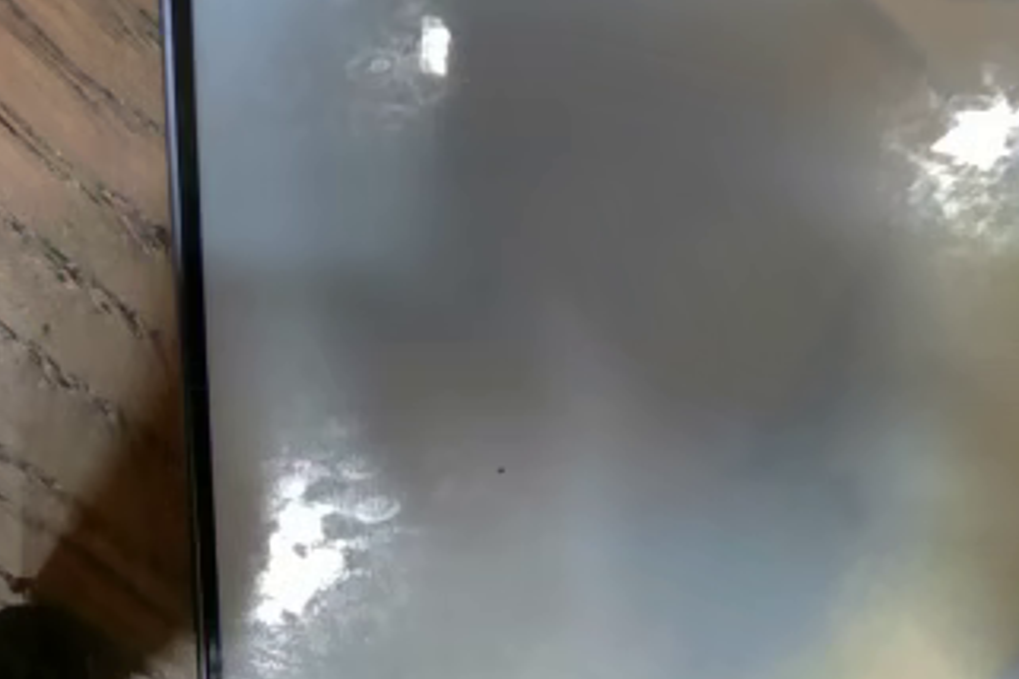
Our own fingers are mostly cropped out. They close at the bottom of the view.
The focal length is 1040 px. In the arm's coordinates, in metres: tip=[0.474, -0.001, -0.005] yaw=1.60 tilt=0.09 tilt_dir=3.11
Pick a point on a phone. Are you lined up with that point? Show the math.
Phone: pixel (668, 366)
Going straight down, the gripper lands at: (564, 668)
Gap right in the image ≈ 0.008 m
Gap up in the image ≈ 0.031 m
Image right, in the arm's axes = (cos(yaw), sin(yaw)) = (cos(1.60), sin(1.60)) = (-0.029, 1.000)
Image up, in the arm's axes = (-sin(yaw), cos(yaw)) = (-1.000, -0.029)
Move = gap right × image right + gap up × image up = 0.008 × (-0.029, 1.000) + 0.031 × (-1.000, -0.029) = (-0.031, 0.007) m
Goal = tip + move = (0.474, -0.001) + (-0.031, 0.007) = (0.443, 0.006) m
Length of the move = √((-0.031)² + 0.007²) = 0.032 m
Lined up (within 0.02 m)? 0.032 ≥ 0.02, so no
